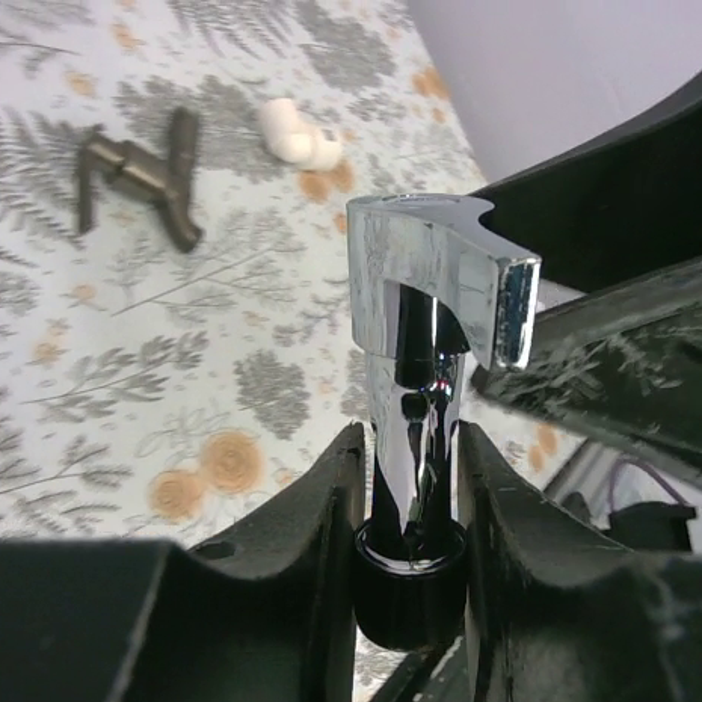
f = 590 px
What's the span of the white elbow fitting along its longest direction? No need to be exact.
7 cm
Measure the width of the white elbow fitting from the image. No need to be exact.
4 cm
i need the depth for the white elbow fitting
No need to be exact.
46 cm
